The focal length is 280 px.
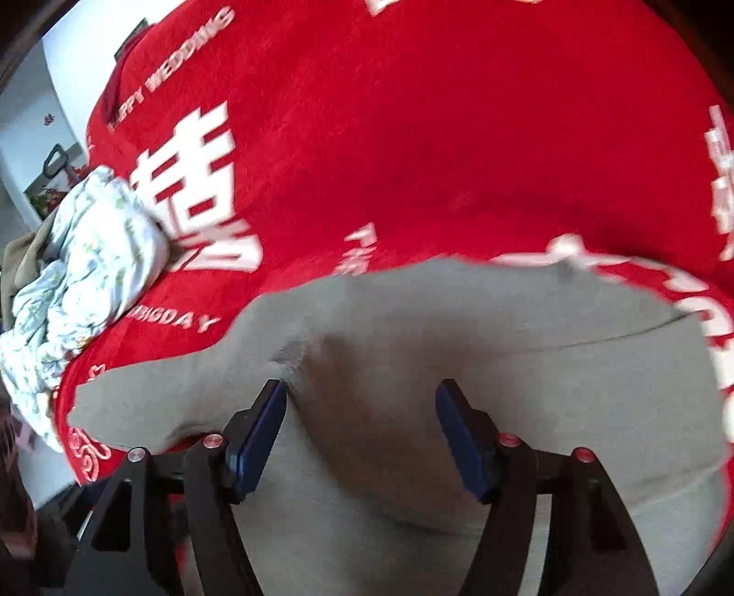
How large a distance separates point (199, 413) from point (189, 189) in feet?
1.270

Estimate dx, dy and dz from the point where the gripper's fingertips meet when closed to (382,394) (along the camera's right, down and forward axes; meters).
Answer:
(0.014, 0.018, 0.056)

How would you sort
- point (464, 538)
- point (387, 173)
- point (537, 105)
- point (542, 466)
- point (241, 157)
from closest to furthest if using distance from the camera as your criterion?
point (542, 466) < point (464, 538) < point (537, 105) < point (387, 173) < point (241, 157)

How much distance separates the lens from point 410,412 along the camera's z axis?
0.558 feet

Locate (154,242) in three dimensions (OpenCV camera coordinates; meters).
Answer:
(-0.381, -0.130, 0.410)

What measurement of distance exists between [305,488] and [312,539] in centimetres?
3.4

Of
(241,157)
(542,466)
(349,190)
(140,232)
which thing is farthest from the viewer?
(140,232)

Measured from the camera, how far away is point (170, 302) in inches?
14.95

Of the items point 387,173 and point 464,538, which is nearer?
point 464,538

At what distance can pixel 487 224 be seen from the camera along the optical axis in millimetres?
270

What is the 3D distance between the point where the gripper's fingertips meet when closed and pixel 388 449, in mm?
56

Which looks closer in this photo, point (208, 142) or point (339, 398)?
point (339, 398)

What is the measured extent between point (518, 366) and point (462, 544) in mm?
121

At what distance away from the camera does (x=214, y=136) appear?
0.327 metres

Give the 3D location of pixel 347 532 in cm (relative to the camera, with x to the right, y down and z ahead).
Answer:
(-0.7, 12.3, 12.3)

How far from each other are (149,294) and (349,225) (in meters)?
0.384

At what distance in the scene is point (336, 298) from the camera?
10.36 inches

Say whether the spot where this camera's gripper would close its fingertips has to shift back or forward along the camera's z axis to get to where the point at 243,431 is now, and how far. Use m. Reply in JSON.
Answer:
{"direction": "back", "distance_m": 0.048}

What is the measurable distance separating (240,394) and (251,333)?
67 mm

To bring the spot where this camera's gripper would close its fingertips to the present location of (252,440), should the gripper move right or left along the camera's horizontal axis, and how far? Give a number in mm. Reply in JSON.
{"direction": "left", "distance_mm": 35}

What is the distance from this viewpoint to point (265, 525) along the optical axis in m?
0.133

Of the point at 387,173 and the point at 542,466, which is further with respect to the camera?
the point at 387,173

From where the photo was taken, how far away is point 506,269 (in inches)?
9.60

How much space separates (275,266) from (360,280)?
19.4 cm

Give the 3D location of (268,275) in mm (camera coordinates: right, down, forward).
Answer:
(-137, -56, 406)

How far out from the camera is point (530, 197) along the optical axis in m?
0.221

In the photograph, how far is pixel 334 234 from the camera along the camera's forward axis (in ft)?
1.182
